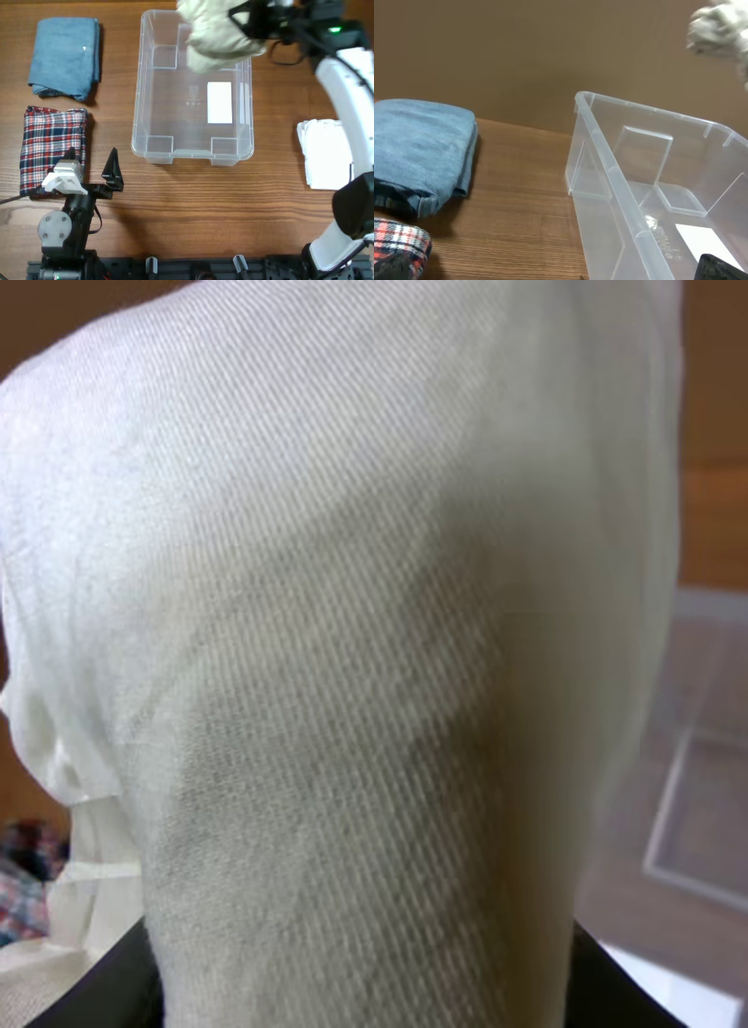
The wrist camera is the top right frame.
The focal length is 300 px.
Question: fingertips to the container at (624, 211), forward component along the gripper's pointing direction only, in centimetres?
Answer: ~11.4 cm.

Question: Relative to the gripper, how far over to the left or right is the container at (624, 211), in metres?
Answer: 0.053 m right.

